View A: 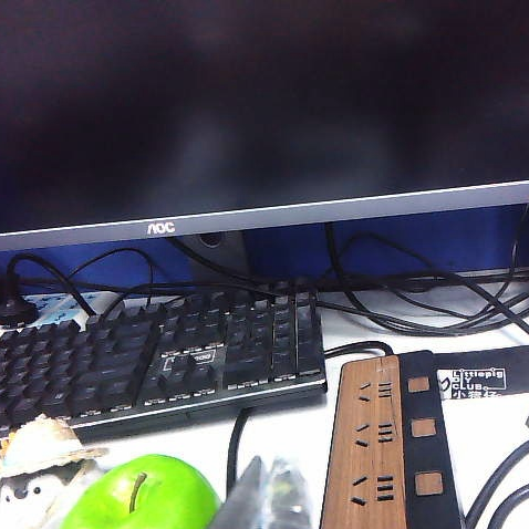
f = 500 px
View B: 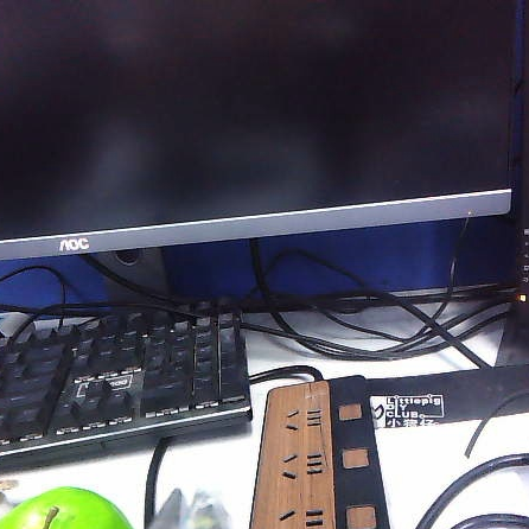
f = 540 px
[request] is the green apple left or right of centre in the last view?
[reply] Left
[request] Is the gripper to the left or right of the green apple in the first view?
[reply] Right
